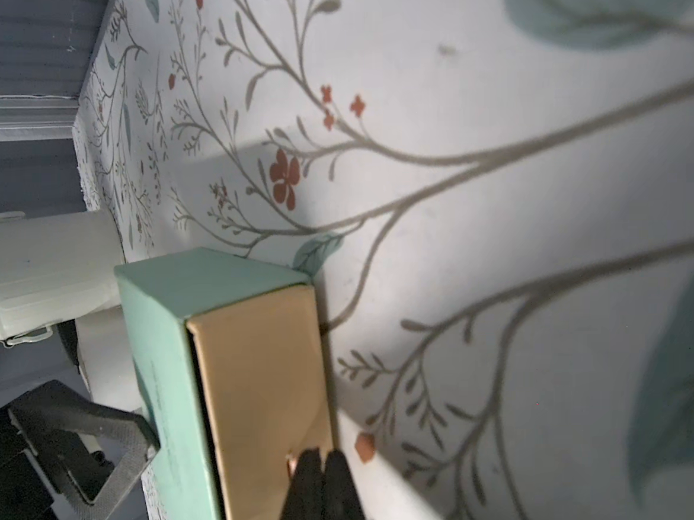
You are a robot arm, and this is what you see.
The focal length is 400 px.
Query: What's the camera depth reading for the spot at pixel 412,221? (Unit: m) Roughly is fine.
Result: ~0.07 m
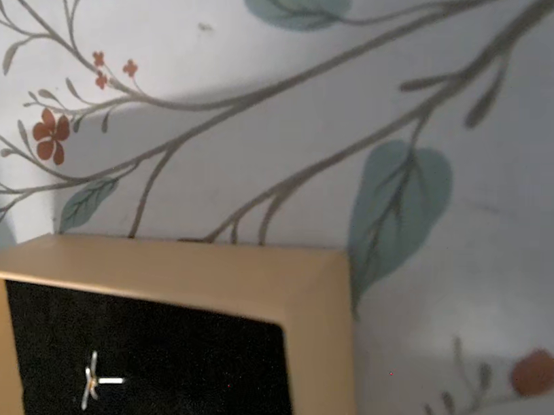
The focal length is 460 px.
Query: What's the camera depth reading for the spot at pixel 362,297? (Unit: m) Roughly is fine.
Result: ~0.10 m
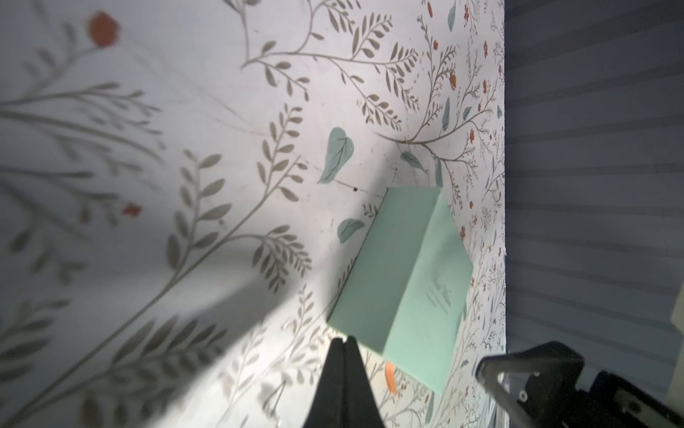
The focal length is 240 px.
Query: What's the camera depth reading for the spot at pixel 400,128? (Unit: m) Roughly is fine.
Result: ~0.17 m
